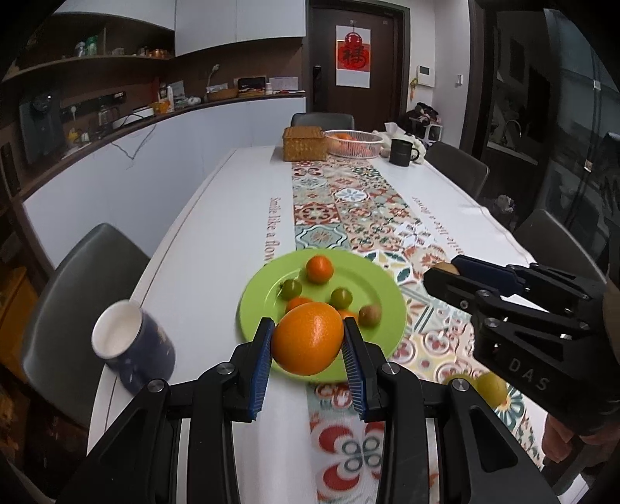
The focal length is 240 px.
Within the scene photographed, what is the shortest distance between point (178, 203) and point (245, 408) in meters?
1.587

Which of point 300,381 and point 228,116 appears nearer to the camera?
point 300,381

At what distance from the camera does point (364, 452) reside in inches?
7.06

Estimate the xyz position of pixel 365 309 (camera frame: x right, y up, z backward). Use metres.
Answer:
(0.073, -0.056, -0.286)

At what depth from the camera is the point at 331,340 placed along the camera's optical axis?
9.5cm

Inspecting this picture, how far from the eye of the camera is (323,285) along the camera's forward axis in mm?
348

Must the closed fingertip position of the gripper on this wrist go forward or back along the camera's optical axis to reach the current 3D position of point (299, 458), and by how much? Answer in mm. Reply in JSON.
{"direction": "forward", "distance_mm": 47}

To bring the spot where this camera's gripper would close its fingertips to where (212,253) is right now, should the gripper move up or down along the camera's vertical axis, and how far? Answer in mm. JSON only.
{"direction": "up", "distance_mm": 53}

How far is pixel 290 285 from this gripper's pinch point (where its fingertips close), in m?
0.190

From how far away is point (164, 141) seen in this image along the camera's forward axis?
3.613 feet

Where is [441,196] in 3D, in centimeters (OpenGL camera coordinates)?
(40.4, 20.2, -61.9)

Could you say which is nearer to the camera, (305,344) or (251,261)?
(305,344)

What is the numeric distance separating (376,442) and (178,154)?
5.557 feet

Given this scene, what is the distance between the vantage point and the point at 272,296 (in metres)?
0.327

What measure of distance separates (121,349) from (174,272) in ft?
0.691

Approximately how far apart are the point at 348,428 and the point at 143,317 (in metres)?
0.245

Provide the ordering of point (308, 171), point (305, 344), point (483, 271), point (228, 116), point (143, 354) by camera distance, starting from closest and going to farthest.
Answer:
point (305, 344)
point (483, 271)
point (143, 354)
point (308, 171)
point (228, 116)

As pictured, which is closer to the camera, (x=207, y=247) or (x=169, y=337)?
(x=169, y=337)

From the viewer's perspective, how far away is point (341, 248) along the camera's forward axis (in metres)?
0.424

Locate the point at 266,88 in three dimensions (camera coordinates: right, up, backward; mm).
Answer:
(-341, 1442, -1562)

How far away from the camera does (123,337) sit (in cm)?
19.9

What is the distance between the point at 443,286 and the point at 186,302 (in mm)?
339

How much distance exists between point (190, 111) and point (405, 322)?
6.264 feet

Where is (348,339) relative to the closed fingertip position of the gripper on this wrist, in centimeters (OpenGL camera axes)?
(1.8, 0.2, 3.3)

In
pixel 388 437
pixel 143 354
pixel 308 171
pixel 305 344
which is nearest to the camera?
pixel 388 437

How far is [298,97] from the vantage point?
4.889 ft

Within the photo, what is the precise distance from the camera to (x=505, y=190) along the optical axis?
1682 millimetres
